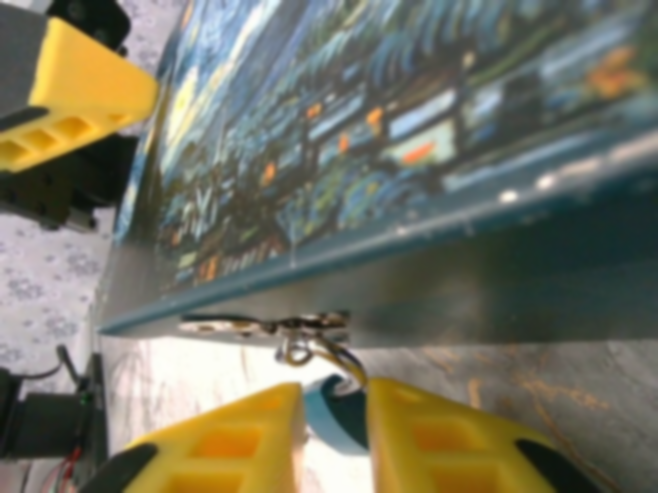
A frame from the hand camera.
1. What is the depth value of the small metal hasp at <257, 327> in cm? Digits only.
8.6
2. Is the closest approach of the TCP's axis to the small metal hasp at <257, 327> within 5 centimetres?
yes
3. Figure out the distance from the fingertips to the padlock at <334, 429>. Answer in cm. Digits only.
1.7
